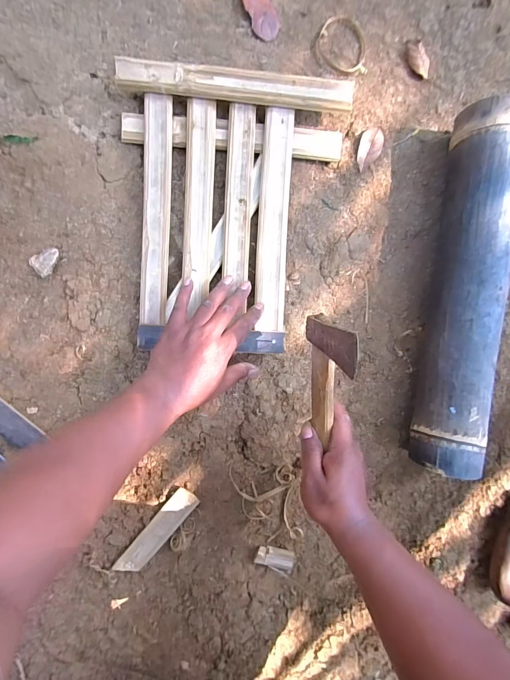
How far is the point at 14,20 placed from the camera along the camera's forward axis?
42.7cm

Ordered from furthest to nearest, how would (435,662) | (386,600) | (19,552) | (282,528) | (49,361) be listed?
(282,528) → (49,361) → (386,600) → (435,662) → (19,552)

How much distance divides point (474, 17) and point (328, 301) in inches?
17.84

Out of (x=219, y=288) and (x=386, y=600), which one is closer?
(x=386, y=600)

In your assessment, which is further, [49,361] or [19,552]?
[49,361]

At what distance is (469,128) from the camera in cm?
44.0

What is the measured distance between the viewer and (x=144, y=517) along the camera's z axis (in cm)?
49.7

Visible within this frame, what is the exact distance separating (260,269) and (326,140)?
19.9 cm

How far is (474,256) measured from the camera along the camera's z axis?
0.431 meters

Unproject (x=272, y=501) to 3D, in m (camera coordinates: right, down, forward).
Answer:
(0.027, 0.242, 0.519)

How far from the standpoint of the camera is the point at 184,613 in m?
0.516

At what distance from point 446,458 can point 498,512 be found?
0.214 metres

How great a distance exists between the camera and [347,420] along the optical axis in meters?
0.387

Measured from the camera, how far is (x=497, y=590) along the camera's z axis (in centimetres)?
52.0

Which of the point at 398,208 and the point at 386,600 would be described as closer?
the point at 386,600

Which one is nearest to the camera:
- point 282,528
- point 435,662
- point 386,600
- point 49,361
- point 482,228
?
point 435,662

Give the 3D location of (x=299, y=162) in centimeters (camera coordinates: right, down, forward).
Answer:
(6.2, -24.9, 48.6)

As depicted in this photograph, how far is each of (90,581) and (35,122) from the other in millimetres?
635

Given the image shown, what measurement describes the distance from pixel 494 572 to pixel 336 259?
1.741 feet

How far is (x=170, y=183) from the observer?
443 mm

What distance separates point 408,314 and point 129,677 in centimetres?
67.3

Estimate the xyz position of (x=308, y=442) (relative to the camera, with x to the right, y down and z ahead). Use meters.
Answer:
(0.061, 0.118, 0.399)

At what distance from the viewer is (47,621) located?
0.504 metres
